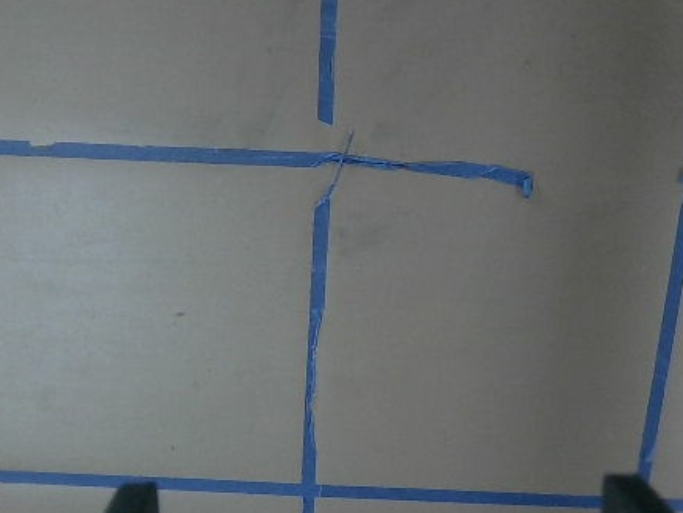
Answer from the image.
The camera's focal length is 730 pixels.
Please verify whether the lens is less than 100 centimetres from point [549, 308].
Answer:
yes
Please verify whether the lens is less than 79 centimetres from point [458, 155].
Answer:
yes
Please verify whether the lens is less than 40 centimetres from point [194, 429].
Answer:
no
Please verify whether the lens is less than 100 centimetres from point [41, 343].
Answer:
yes
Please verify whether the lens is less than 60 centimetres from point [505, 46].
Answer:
yes
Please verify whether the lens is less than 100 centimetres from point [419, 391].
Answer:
yes
